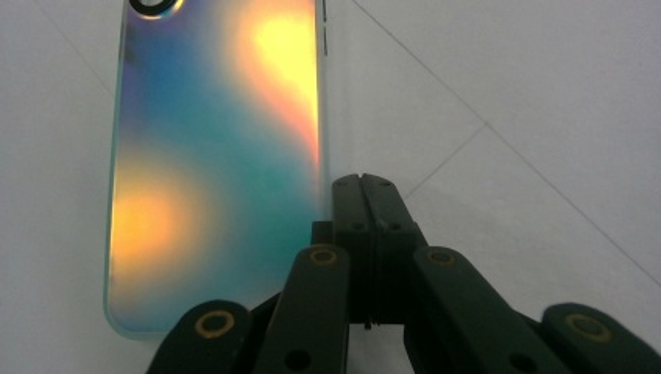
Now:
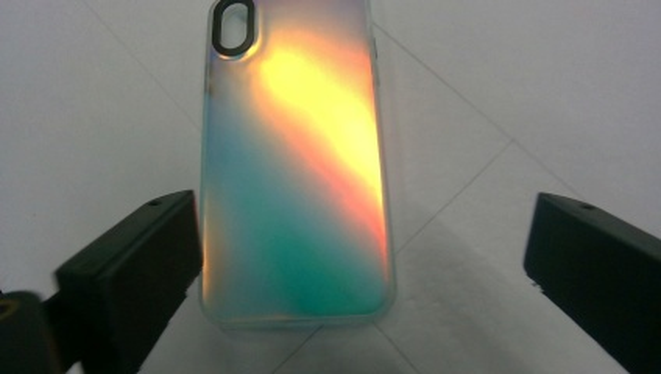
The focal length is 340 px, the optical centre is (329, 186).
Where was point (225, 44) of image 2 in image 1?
[144, 1]
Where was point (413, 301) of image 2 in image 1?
hidden
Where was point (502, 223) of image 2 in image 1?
[465, 224]
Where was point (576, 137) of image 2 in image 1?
[563, 120]
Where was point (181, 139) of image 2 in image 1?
[91, 114]
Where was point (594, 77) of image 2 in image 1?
[592, 43]
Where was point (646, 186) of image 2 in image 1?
[644, 182]
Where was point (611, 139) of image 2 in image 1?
[607, 123]
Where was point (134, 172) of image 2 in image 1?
[35, 152]
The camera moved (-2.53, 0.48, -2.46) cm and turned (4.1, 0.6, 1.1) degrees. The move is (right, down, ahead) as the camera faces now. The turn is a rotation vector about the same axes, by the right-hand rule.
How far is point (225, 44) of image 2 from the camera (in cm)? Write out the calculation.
Same point in image 1: (144, 1)
Lens distortion: small
With the camera's turn undone = (144, 1) rotated by (-4.1, -0.6, -1.1) degrees = (143, 34)
Disparity in x = 143 − 225 = -82 px
Pixels from centre = 143 − 329 = -186 px
Depth = (focal length × move right − pixels from centre × move ahead) ÷ disparity = (340 × (-2.53) − (-186) × (-2.46)) ÷ (-82) = (-860.2 − 457.56) ÷ (-82) = -1317.76 ÷ (-82) = 16.1 cm
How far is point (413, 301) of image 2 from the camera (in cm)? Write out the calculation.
Same point in image 1: hidden, so can't triangulate
Estimated depth ≈ 13.0 cm
